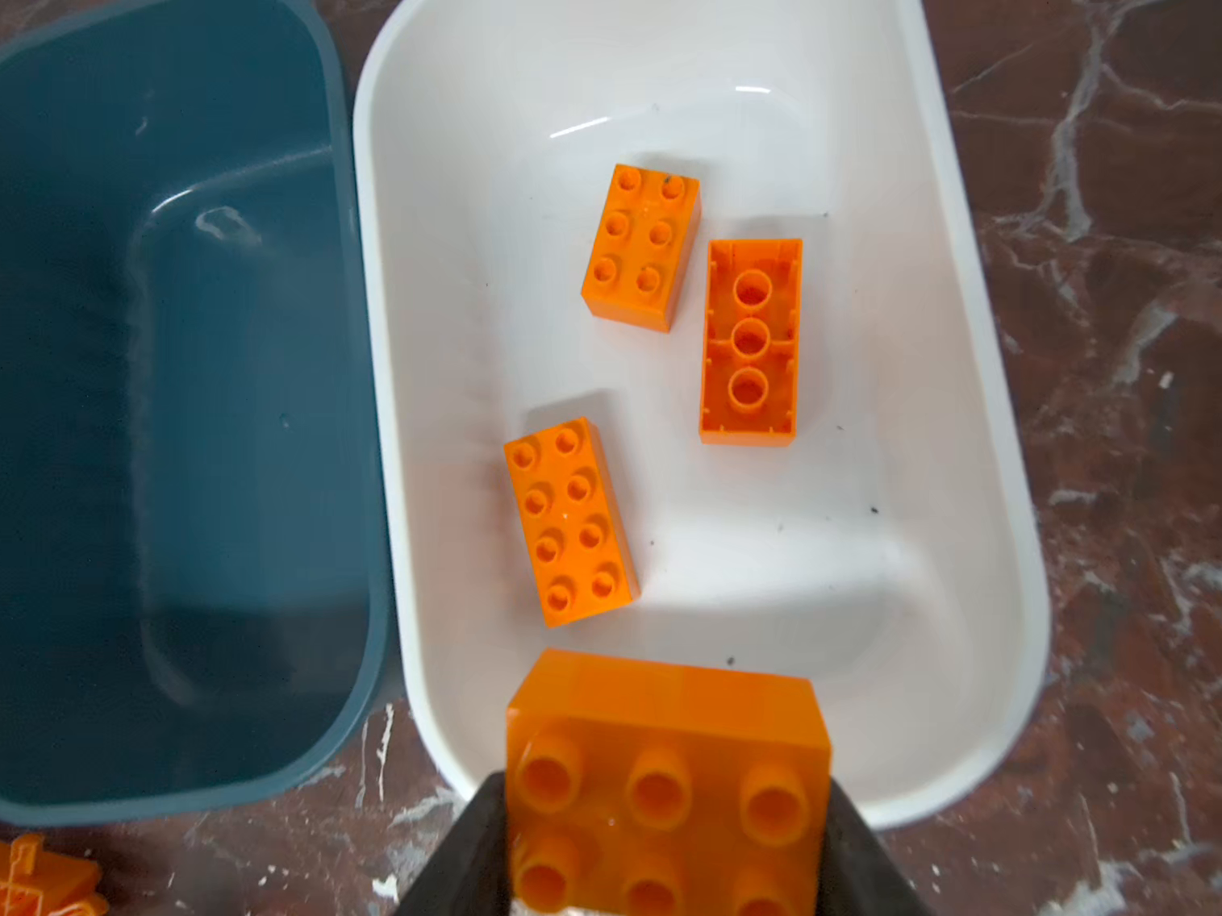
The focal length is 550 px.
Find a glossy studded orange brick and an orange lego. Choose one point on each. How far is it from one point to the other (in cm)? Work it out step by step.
Glossy studded orange brick: pixel (754, 270), depth ≈ 18.6 cm
Orange lego: pixel (668, 768), depth ≈ 7.0 cm
Difference across the image ≈ 10.8 cm
Depth difference = 18.6 - 7.0 = 11.6 cm
Straight-line distance = √(difference across the image² + depth difference²) = √(10.8² + 11.6²) = 15.8 cm
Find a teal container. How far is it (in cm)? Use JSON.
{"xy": [152, 572], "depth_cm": 23.0}
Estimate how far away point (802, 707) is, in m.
0.078
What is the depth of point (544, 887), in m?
0.073
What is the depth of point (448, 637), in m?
0.157
